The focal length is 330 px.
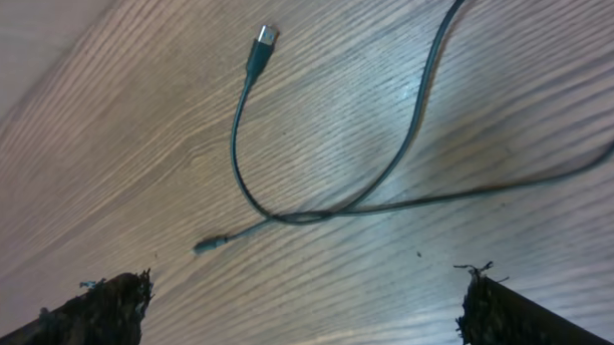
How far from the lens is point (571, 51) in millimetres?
197

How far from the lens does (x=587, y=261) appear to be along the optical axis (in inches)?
8.37

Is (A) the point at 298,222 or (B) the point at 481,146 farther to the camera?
(A) the point at 298,222

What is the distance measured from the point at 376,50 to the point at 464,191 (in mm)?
120

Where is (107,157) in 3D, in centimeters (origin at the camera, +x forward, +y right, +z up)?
(35.4, -21.7, 1.6)

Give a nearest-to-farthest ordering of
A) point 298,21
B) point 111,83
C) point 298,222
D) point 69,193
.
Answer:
1. point 298,21
2. point 298,222
3. point 111,83
4. point 69,193

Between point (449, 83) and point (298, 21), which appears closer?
point (449, 83)

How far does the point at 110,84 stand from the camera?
335mm

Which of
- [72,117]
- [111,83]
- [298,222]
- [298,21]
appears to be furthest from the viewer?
[72,117]

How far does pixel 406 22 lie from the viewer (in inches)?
8.92

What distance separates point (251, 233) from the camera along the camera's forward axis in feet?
0.997

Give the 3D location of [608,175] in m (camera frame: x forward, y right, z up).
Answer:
(0.201, 0.189, -0.002)

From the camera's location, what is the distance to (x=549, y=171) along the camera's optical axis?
8.33 inches

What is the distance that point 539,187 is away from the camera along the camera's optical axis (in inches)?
8.47

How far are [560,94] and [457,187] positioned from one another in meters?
0.084

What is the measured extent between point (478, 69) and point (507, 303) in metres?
0.184

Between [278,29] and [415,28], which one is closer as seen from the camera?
[415,28]

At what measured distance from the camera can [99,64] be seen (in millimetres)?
335

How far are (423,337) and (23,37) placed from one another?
45.3 centimetres

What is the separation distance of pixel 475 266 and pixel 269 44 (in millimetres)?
232

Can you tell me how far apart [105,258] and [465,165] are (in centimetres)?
39.7

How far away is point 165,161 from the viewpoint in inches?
12.83

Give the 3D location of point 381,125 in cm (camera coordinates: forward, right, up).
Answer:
(24.5, 5.6, 3.5)
